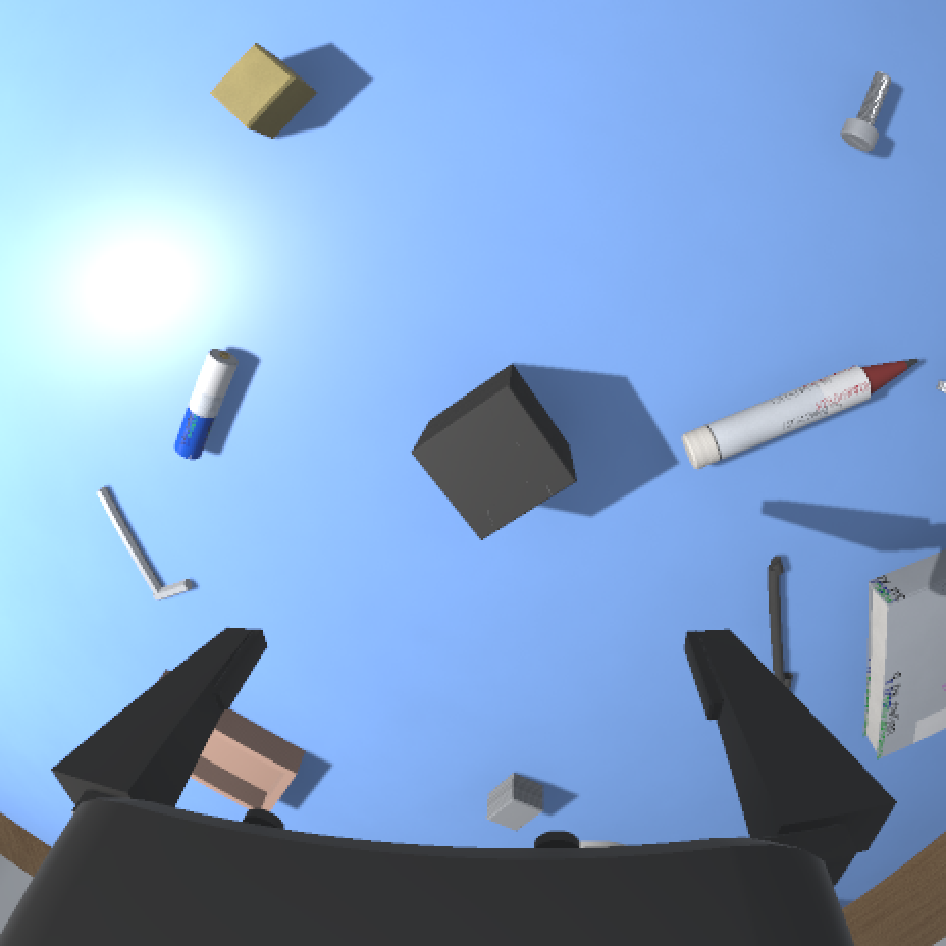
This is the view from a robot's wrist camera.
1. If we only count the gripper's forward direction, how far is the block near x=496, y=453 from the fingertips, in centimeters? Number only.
9.7
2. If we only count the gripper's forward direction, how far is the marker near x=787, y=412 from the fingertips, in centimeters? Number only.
12.6
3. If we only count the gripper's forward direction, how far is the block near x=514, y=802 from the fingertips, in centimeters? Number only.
12.3
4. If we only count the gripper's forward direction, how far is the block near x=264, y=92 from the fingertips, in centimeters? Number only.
10.8
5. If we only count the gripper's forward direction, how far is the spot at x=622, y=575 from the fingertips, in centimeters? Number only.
14.2
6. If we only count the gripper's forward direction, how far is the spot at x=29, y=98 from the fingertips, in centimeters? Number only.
13.0
